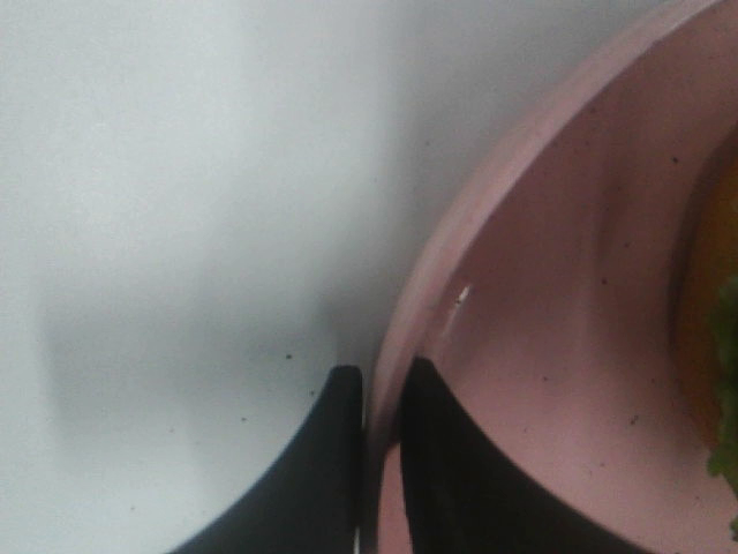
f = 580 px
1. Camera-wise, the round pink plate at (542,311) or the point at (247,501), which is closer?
The point at (247,501).
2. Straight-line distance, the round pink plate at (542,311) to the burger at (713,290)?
1.4 inches.
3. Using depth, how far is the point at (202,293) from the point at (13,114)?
1.8 inches.
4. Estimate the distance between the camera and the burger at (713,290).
4.7 inches.
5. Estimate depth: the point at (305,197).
4.4 inches.
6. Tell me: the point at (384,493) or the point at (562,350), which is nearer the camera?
The point at (384,493).
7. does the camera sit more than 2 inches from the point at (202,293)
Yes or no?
Yes.
